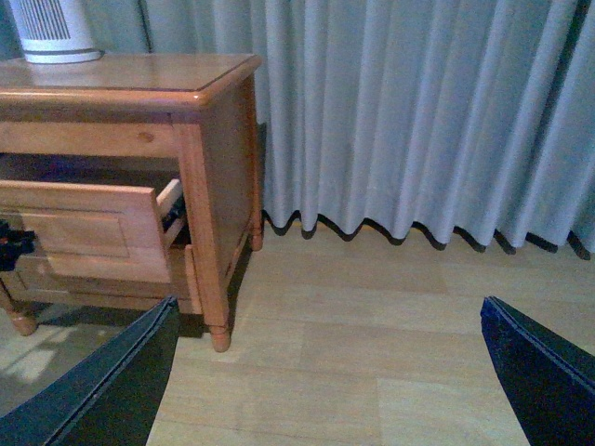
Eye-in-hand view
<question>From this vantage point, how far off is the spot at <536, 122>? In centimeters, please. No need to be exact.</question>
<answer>85 centimeters</answer>
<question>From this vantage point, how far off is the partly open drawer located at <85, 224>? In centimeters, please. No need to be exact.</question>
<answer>50 centimeters</answer>
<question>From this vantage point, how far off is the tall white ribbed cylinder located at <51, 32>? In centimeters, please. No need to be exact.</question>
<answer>67 centimeters</answer>
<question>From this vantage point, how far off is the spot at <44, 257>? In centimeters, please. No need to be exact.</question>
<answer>55 centimeters</answer>
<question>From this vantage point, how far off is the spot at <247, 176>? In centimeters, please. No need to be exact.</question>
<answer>85 centimeters</answer>
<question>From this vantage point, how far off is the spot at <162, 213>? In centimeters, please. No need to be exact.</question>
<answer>53 centimeters</answer>
